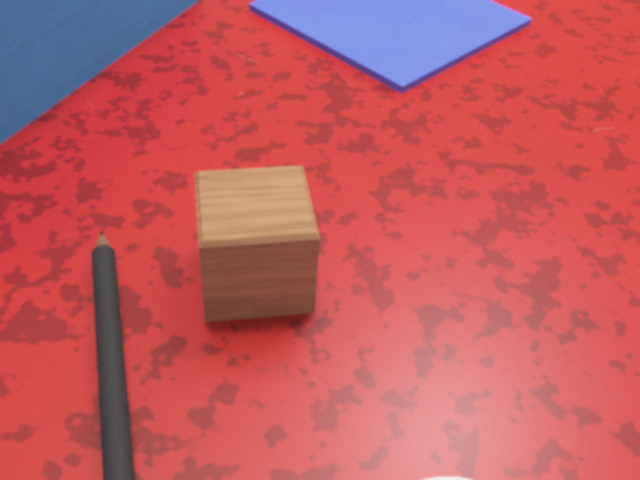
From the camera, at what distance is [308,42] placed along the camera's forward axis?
0.373 m

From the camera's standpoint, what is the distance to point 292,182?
9.16 inches

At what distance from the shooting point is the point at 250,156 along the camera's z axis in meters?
0.300

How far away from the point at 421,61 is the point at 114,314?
20.5cm

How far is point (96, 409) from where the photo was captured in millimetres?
209

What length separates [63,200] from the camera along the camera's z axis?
0.274m

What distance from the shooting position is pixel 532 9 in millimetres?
415

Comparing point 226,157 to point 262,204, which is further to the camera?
point 226,157

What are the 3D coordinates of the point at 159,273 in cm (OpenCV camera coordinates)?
(-5.5, 1.1, 24.9)

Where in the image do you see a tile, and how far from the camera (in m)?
(395, 33), 0.377 m

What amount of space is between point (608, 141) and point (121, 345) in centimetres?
22.6

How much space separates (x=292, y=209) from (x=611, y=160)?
6.37 inches

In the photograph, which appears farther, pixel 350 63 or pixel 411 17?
pixel 411 17

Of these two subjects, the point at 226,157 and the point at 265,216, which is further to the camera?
the point at 226,157

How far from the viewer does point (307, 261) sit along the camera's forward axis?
0.222 meters

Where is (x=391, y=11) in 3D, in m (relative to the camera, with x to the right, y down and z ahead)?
(0.039, -0.124, 0.395)

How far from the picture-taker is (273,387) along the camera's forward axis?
21.8 cm

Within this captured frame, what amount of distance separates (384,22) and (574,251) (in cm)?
17.7
